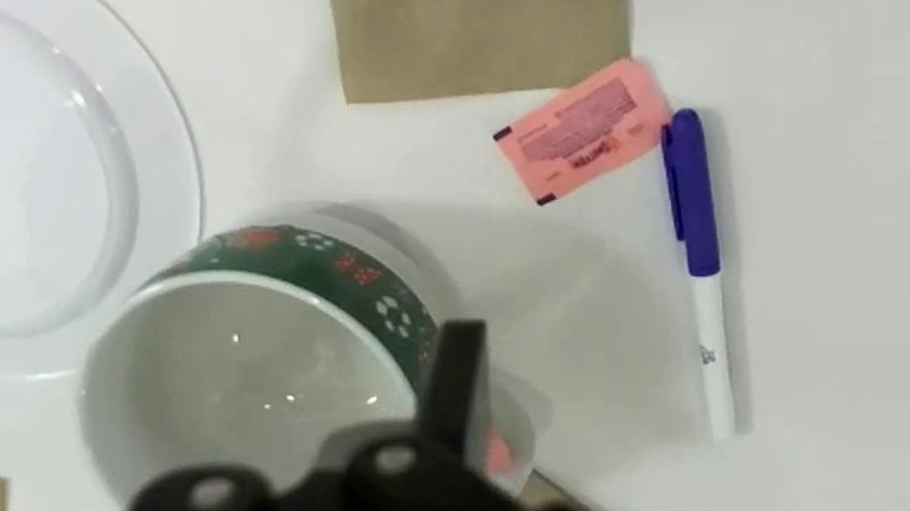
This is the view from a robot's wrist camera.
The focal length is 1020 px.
### Estimate the distance from the camera to the marker. (in cm) Number only.
37.1

### What is the longest dimension of the pink packet (cm)? Number only.
6.1

### What width must the gripper clear to close on the pink packet (cm)? Number only.
3.4

### camera to the pink packet distance pls
(in cm) Number only.
37.8

